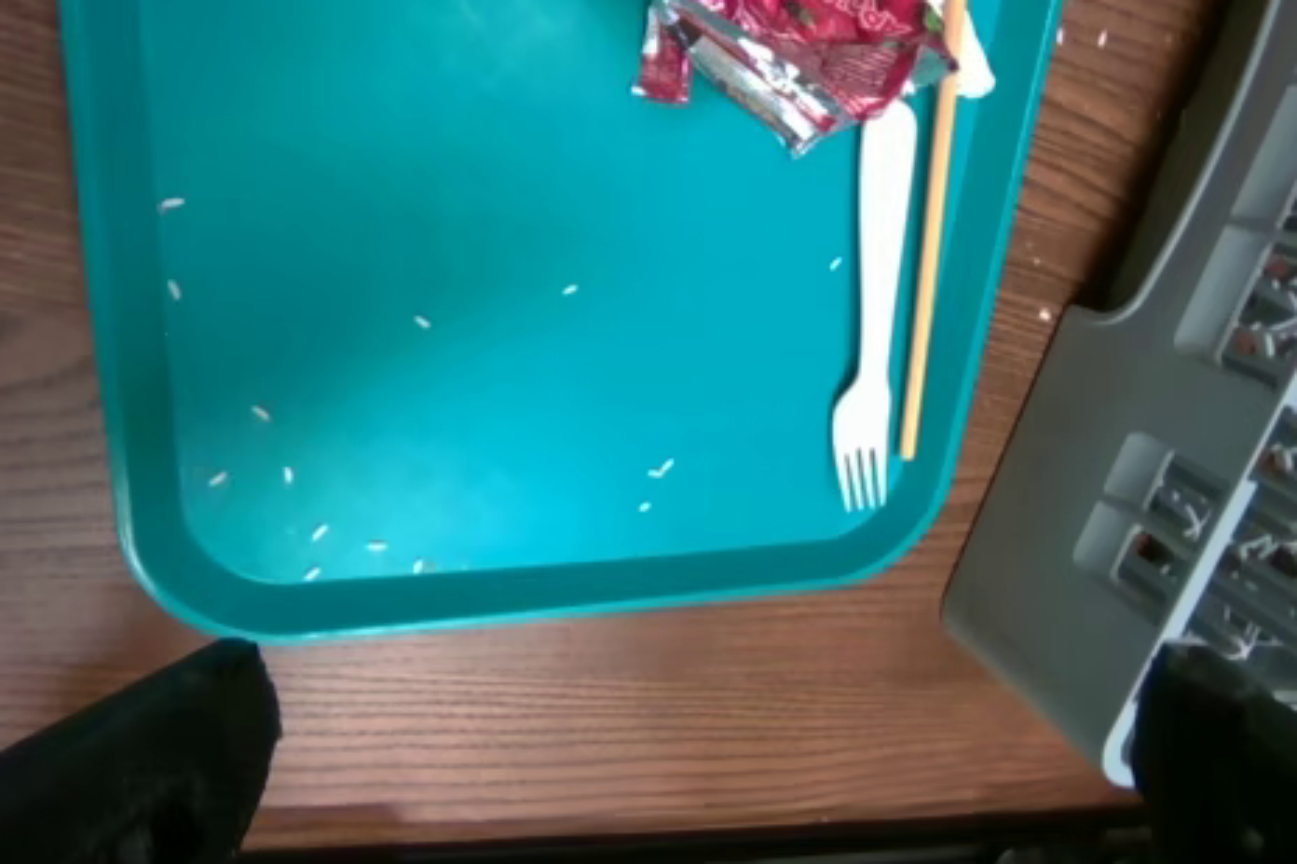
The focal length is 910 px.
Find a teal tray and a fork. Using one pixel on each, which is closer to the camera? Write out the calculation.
Teal tray: at (353, 26), depth ≈ 25.8 cm
Fork: at (867, 437), depth ≈ 36.8 cm
Comparison: 25.8 < 36.8
Answer: teal tray
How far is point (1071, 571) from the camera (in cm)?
37.3
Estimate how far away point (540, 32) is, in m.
0.276
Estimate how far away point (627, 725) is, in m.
0.393
